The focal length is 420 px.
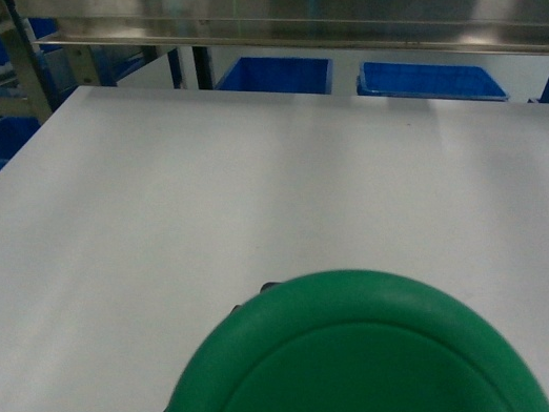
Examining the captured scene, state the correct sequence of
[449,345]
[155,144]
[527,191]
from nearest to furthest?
[449,345], [527,191], [155,144]

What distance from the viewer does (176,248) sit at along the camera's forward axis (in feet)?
1.283

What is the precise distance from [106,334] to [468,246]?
322mm

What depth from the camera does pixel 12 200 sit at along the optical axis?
45.0 cm

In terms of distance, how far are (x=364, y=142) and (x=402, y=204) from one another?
114 mm

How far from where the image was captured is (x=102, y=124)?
562 mm

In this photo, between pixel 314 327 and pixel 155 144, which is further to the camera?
pixel 155 144

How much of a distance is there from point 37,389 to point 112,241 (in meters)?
0.147

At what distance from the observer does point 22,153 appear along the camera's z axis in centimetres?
51.5

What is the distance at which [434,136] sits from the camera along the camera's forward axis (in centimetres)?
52.2

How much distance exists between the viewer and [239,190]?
452 millimetres

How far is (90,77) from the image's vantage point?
2.448ft

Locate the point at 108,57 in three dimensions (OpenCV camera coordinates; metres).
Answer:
(-0.295, -0.265, 0.755)

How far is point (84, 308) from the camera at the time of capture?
343mm

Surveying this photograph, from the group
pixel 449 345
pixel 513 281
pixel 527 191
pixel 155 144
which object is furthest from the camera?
pixel 155 144

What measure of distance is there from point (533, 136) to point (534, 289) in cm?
25.2

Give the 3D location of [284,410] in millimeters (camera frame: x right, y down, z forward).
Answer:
(2, 35, 70)

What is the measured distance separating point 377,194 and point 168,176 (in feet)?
0.754

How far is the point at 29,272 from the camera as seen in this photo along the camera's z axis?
0.374 meters

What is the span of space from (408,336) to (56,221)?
428 millimetres

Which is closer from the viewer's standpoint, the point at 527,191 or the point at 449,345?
the point at 449,345

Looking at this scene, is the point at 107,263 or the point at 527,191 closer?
the point at 107,263

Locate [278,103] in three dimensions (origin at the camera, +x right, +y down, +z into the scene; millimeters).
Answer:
(5, -142, 587)
